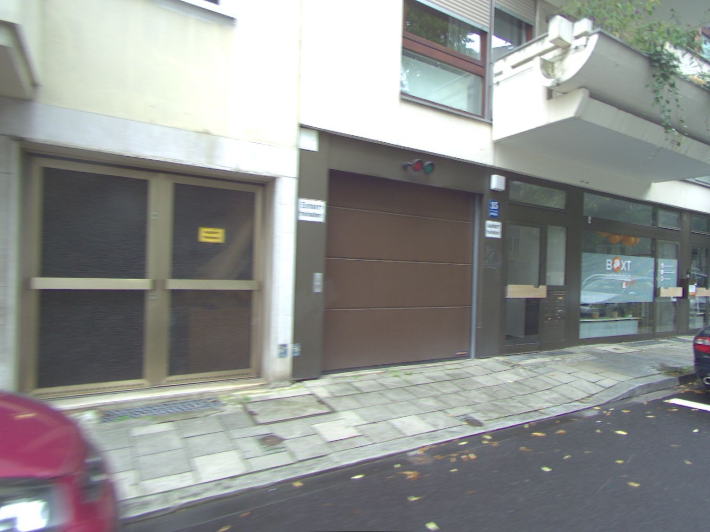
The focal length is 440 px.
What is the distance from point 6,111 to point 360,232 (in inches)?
146

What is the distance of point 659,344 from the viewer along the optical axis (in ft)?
26.8

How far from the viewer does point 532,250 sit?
8356 mm

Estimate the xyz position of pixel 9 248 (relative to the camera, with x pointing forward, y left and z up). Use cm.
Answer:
(391, 304, 15)

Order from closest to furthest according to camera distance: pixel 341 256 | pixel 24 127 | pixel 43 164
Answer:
pixel 24 127 < pixel 43 164 < pixel 341 256

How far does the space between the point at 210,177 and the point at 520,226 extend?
243 inches

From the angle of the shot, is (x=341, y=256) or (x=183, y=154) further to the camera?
(x=341, y=256)

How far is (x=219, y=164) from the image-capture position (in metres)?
4.54

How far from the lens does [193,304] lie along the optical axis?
4775 millimetres

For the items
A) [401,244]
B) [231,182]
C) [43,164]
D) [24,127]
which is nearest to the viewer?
[24,127]

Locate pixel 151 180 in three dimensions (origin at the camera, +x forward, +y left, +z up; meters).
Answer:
(4.47, 2.05, 0.83)

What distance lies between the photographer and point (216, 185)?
4.81m

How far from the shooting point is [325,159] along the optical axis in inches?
204

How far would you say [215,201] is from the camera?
4.91 metres

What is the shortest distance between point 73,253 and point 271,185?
2.03m

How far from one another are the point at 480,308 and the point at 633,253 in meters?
4.50

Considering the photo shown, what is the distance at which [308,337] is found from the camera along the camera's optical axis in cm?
502

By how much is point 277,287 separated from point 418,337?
7.72ft

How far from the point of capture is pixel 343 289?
18.4 feet

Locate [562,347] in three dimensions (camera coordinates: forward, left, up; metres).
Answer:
(7.51, -3.61, -1.36)

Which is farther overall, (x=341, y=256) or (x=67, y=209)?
(x=341, y=256)

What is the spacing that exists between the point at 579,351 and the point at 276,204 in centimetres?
546

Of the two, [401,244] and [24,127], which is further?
[401,244]
